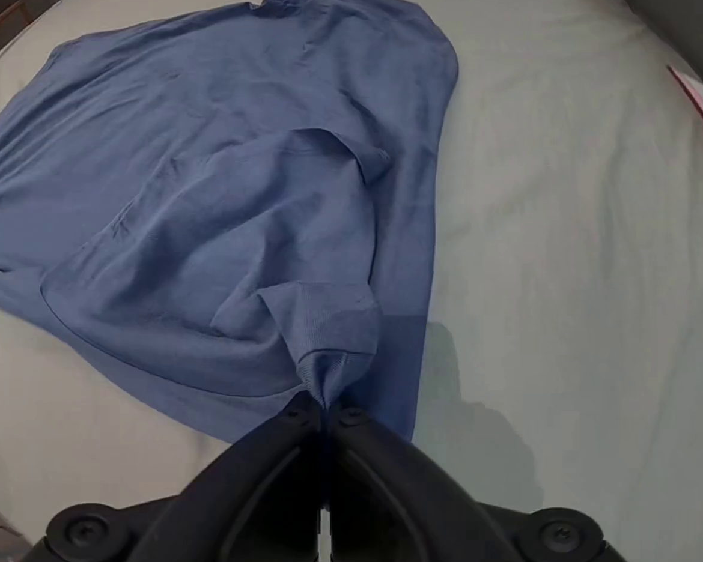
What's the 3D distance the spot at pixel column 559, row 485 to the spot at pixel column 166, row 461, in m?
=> 0.220 meters
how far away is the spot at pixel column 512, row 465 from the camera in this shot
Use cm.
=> 15.7 centimeters
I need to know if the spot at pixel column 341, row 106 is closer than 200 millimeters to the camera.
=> No
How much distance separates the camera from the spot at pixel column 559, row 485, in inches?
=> 5.9 inches
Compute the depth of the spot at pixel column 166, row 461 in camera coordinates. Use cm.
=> 15.6 centimeters
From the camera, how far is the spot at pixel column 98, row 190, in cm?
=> 22.6 centimeters
